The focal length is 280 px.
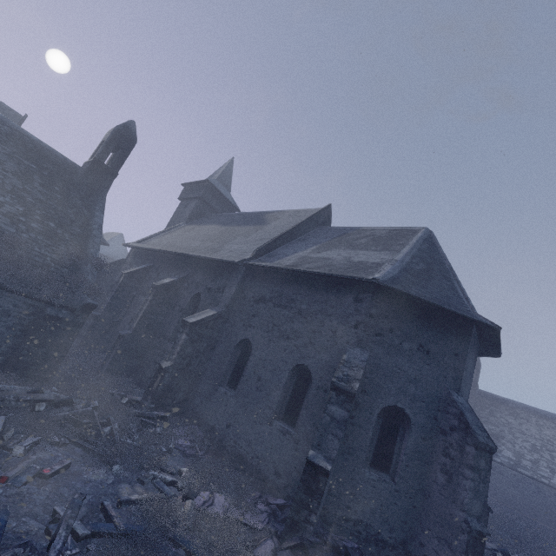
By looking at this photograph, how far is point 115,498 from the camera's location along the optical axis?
6000 mm

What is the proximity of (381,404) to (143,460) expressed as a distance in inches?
270

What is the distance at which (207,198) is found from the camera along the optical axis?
81.2 ft

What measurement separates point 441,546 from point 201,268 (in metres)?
13.3

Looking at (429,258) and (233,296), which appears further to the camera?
(233,296)

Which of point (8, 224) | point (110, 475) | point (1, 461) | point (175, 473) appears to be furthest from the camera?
point (8, 224)

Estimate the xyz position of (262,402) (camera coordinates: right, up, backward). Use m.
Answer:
(-0.52, -4.27, -9.52)

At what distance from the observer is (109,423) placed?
26.8ft

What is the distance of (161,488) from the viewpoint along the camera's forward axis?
6391 mm

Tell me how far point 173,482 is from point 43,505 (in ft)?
9.40

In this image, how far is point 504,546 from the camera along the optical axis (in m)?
11.4

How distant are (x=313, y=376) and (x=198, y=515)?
451cm

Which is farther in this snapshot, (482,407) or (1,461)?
(482,407)

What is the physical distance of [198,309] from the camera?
13.2 meters

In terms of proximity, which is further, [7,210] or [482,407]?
[482,407]

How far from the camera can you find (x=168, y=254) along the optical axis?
57.3ft

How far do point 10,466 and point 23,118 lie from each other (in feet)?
89.5

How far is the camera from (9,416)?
701 centimetres

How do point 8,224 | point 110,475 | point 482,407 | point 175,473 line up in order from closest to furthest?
1. point 110,475
2. point 175,473
3. point 8,224
4. point 482,407

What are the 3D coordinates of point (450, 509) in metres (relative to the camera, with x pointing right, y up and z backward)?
(4.31, -5.79, -6.95)

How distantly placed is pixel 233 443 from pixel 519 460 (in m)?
29.0

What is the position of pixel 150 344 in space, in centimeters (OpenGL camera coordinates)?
(-652, -341, -1425)

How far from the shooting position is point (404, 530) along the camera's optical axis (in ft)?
24.2
